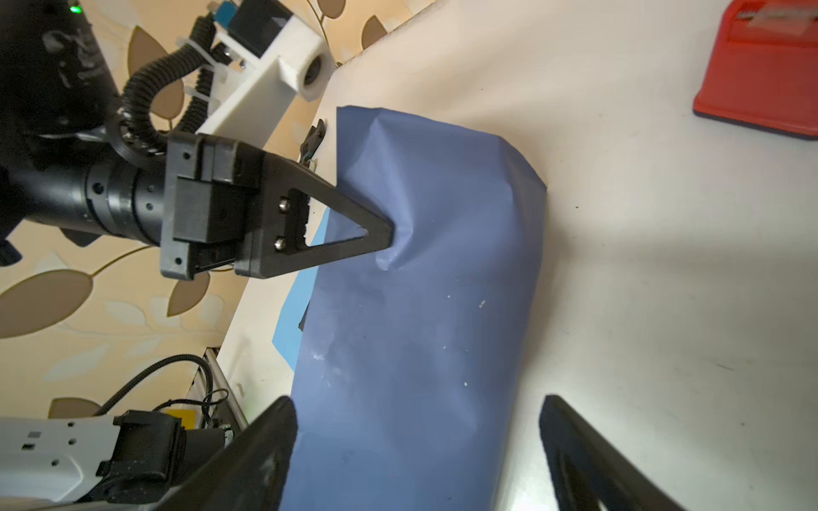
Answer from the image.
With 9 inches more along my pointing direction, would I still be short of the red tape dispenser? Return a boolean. false
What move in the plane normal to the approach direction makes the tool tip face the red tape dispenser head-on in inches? 6.6 inches to the right and 3.8 inches up, roughly.
